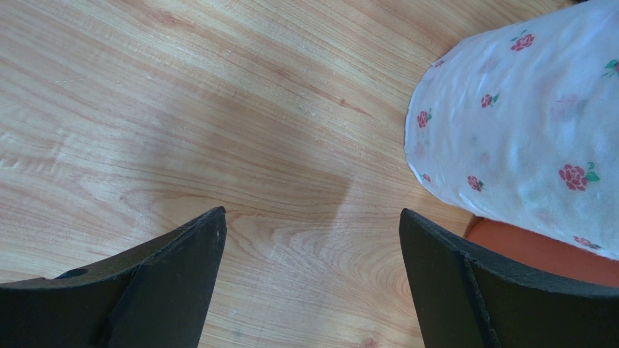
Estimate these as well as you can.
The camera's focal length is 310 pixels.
Where does the floral-printed white roll at pixel [512, 139] sit, left or right, with respect to the gripper?
right
What distance along the pointing axis separates the jaws from the floral-printed white roll at pixel [512, 139]?
0.01m
